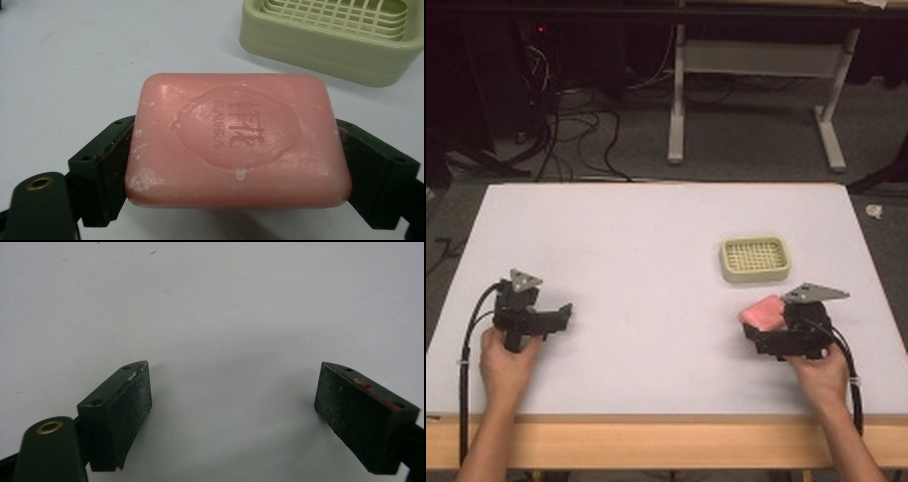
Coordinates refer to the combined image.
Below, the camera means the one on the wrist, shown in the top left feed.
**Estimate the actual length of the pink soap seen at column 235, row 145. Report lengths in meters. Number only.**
0.071

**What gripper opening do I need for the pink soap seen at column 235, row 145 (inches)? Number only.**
1.9

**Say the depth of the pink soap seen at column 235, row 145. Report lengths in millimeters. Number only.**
72

